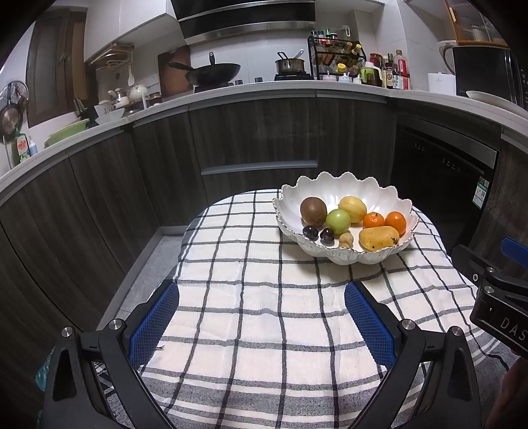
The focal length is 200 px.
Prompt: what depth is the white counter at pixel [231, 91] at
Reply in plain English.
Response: The z-distance from the camera to the white counter at pixel [231, 91] is 73.1 centimeters.

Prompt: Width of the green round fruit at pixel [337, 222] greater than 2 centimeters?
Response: Yes.

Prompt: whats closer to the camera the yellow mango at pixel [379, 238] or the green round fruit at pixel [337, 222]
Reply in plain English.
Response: Depth-wise, of the yellow mango at pixel [379, 238] and the green round fruit at pixel [337, 222], the nearer is the yellow mango.

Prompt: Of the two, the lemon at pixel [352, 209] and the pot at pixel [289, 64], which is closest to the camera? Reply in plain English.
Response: For the lemon at pixel [352, 209] versus the pot at pixel [289, 64], closer to the camera is the lemon.

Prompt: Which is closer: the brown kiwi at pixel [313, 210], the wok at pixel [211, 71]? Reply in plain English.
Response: Between the brown kiwi at pixel [313, 210] and the wok at pixel [211, 71], the one closer to the camera is the brown kiwi.

